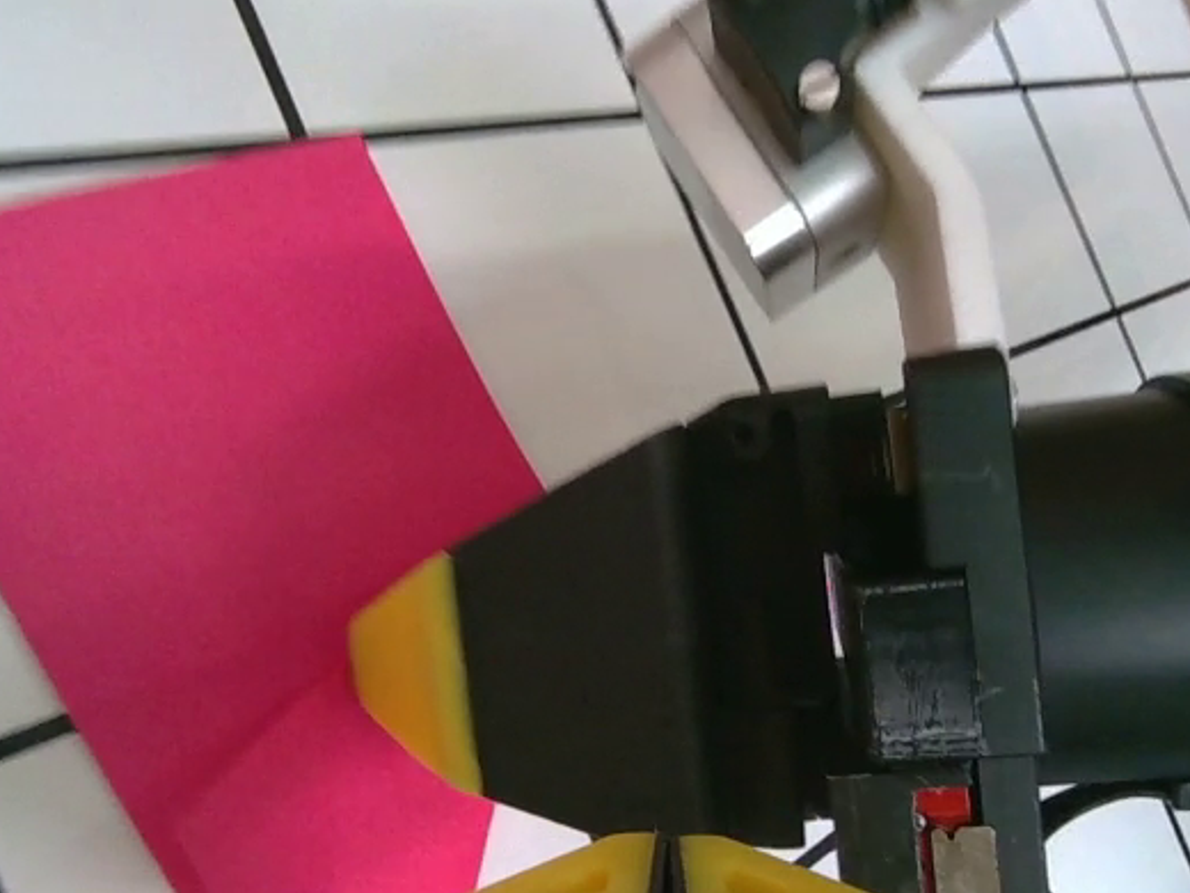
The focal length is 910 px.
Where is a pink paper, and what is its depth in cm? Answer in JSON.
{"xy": [211, 408], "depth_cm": 17.5}
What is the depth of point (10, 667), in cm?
15.0
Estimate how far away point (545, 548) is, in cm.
12.3
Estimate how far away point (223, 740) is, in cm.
16.4
